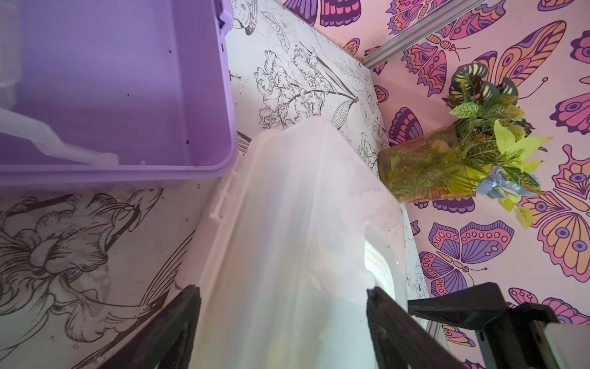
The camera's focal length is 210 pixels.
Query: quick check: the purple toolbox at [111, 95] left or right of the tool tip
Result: Left.
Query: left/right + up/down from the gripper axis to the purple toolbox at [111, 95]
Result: The gripper should go 136 mm to the left and 71 mm up.
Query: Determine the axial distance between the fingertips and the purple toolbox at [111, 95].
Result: 110 mm ahead.
